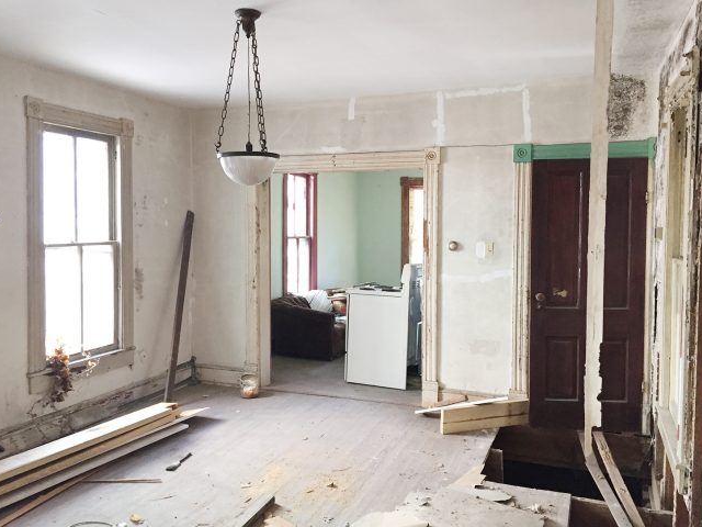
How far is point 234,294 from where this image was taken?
628 cm

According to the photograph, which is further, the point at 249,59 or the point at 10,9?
the point at 249,59

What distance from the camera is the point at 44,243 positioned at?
15.3 ft

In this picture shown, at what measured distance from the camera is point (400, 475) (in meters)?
4.08

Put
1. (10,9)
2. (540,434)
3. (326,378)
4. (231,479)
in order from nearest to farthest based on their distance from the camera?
(10,9)
(231,479)
(540,434)
(326,378)

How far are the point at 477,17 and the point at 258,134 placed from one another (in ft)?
9.90

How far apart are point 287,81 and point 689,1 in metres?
2.97

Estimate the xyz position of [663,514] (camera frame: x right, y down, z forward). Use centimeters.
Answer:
(179, 144, 353)

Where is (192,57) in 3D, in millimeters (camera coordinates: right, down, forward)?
(-1109, -1439, 4293)

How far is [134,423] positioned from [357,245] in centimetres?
629

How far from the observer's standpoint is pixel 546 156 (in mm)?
5047

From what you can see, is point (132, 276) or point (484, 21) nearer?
point (484, 21)

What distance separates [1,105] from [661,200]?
4.68 metres

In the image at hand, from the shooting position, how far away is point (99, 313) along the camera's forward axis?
5.27m

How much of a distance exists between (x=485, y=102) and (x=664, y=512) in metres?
3.34

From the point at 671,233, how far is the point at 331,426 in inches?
115

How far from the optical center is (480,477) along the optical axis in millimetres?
3896

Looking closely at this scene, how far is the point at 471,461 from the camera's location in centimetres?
431

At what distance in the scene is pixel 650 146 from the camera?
4754 mm

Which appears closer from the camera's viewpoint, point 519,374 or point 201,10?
point 201,10

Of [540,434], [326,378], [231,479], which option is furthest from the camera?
[326,378]

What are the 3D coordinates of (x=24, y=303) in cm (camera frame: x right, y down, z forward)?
(-239, 29, 450)

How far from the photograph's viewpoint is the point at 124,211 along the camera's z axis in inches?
212
